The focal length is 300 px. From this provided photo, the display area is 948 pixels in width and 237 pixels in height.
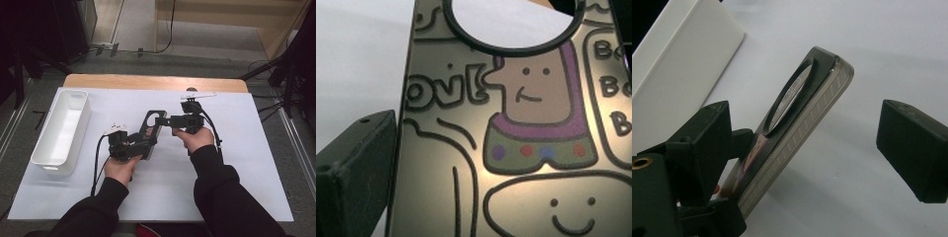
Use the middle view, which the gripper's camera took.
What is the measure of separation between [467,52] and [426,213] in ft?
0.17

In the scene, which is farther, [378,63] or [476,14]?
[476,14]

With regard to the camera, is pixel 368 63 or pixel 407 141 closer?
pixel 407 141

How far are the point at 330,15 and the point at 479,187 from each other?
18.5cm

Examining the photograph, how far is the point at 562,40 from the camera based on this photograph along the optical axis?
100 mm

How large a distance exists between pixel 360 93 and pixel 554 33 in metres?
0.33

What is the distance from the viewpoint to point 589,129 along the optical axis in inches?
3.38

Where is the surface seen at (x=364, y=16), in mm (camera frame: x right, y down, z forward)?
(-82, -76, 226)

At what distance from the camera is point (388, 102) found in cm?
18.8

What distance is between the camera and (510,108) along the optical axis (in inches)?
3.52

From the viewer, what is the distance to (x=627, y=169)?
0.268ft

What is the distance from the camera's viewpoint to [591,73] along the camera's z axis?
0.306 feet

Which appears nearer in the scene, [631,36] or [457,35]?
[457,35]

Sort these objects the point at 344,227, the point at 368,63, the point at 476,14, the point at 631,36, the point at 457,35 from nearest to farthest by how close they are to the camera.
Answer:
1. the point at 344,227
2. the point at 457,35
3. the point at 631,36
4. the point at 368,63
5. the point at 476,14

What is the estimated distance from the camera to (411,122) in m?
0.09

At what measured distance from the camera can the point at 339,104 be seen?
169 mm

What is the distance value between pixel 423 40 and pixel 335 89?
0.310 ft

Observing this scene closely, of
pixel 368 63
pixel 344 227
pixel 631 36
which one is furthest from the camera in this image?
pixel 368 63

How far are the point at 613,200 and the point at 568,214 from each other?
0.01 m

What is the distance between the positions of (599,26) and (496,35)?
0.764ft

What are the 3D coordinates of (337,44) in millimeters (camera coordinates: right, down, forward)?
(-88, -48, 195)

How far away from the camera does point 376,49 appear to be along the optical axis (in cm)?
21.1

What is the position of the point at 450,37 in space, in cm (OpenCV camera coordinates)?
(-0.8, -2.8, 10.2)
